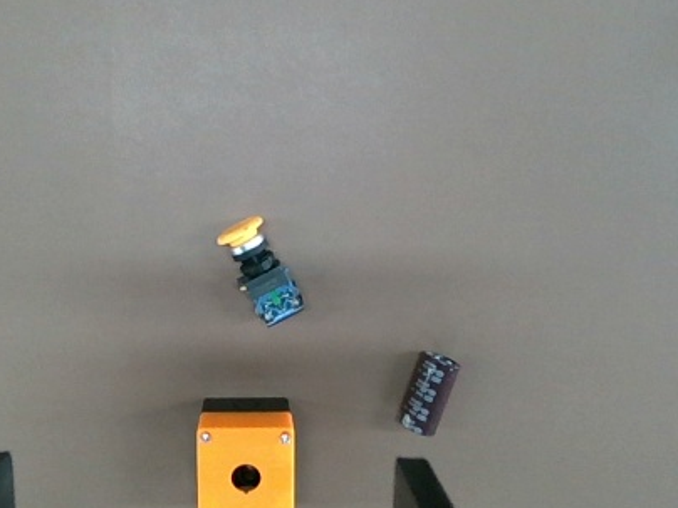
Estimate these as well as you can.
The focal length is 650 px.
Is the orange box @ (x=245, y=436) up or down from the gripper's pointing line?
down

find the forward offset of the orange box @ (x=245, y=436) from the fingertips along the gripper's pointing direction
30.3 centimetres

